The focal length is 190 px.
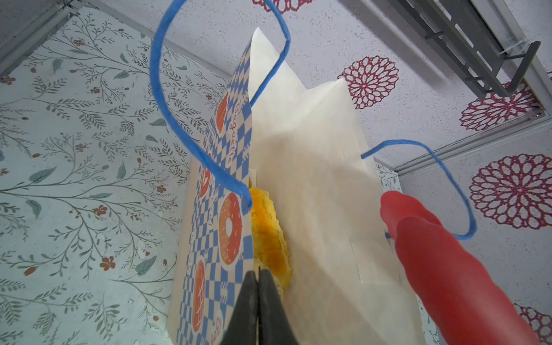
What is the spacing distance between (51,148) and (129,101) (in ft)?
0.47

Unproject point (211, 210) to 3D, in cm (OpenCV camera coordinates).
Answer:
(-4.7, 3.6, 18.9)

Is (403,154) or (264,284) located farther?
(403,154)

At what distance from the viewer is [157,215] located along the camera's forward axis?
0.34 meters

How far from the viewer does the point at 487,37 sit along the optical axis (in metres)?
0.39

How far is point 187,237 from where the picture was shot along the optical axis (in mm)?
304

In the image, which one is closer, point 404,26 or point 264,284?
point 264,284

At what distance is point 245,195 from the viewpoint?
123 millimetres

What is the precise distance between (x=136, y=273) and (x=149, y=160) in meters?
0.18

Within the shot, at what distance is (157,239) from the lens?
0.32 metres

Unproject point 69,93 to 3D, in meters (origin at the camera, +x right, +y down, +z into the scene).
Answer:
(-0.335, -0.129, 0.340)

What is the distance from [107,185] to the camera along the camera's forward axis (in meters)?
0.32

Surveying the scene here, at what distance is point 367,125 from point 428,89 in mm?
183

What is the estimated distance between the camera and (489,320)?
92 mm

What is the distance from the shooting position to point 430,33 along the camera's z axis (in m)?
0.35

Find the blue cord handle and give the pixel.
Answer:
(178,134)

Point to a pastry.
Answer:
(269, 239)

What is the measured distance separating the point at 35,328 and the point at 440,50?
2.440 feet
